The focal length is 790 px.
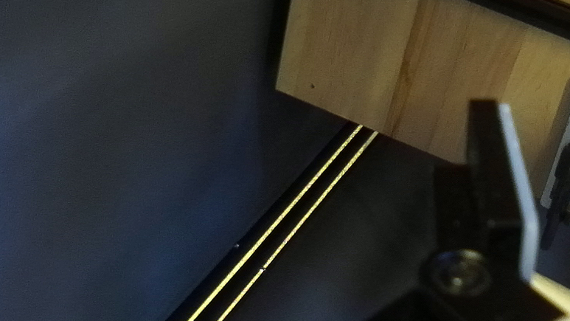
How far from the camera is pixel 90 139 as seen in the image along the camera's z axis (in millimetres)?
534

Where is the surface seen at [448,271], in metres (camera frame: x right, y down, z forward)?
(0.022, 0.015, 0.101)

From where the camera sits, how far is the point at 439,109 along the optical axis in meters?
0.66

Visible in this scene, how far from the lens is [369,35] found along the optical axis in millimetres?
658

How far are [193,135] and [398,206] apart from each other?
1.271 ft

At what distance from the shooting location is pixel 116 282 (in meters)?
0.66

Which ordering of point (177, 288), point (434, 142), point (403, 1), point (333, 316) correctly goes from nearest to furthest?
point (403, 1) → point (434, 142) → point (177, 288) → point (333, 316)

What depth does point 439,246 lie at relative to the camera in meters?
0.11

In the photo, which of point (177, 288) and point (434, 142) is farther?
point (177, 288)

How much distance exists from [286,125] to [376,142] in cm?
23.7

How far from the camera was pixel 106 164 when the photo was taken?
566mm

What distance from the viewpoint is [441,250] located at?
0.11 meters

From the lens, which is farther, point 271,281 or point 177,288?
point 271,281

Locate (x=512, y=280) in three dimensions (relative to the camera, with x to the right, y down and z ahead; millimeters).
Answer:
(30, 16, 98)

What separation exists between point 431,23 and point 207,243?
12.72 inches

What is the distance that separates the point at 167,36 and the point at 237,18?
0.338 ft

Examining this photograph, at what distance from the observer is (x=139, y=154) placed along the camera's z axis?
603 mm

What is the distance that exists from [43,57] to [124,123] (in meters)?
0.11

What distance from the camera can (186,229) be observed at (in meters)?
0.74

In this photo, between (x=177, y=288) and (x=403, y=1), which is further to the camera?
(x=177, y=288)

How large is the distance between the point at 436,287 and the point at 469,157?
2.8 centimetres

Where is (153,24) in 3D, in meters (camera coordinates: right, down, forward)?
(-0.087, -0.093, 0.547)

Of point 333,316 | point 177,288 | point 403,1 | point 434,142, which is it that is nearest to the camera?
point 403,1
